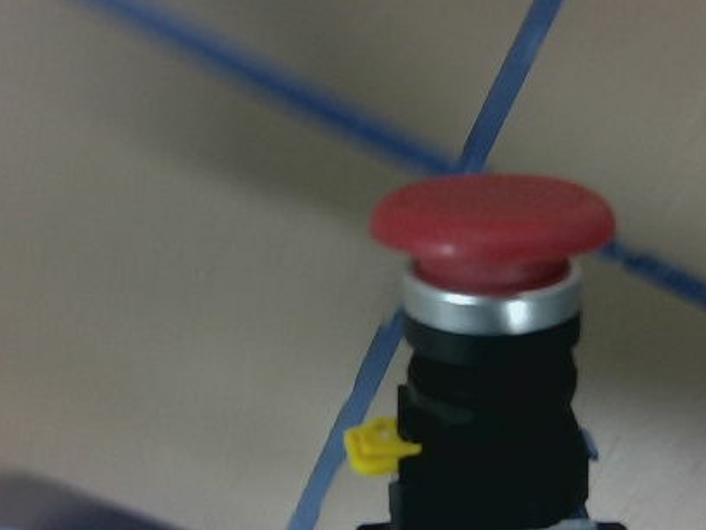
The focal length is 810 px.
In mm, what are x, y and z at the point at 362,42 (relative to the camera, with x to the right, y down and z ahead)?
(3, -73, 268)

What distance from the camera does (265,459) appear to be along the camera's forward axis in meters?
0.298

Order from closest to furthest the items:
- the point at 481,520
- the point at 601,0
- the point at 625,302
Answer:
the point at 481,520, the point at 601,0, the point at 625,302

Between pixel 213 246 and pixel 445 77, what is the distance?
9.8cm

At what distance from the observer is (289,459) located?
0.976 ft

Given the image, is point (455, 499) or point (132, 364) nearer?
point (455, 499)

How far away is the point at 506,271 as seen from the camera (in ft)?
0.440

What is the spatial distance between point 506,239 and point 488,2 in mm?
157

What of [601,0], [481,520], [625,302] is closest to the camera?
[481,520]

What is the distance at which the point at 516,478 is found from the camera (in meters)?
0.140

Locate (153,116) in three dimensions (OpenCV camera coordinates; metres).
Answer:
(-0.065, -0.049, 0.276)

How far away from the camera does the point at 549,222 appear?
13.1 cm

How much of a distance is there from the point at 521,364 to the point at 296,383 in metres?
0.164

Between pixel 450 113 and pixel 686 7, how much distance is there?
8.5 cm

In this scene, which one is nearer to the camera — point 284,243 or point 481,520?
point 481,520

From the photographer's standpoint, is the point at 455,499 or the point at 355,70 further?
the point at 355,70

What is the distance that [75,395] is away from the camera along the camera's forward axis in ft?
0.974

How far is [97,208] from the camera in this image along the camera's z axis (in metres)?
0.284

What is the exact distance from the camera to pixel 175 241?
28.5 centimetres

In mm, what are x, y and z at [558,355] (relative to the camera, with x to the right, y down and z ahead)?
(36, 16, 140)

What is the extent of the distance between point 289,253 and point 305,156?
3.4 centimetres

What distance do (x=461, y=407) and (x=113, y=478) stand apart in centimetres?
20.0

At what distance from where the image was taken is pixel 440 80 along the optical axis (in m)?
0.270
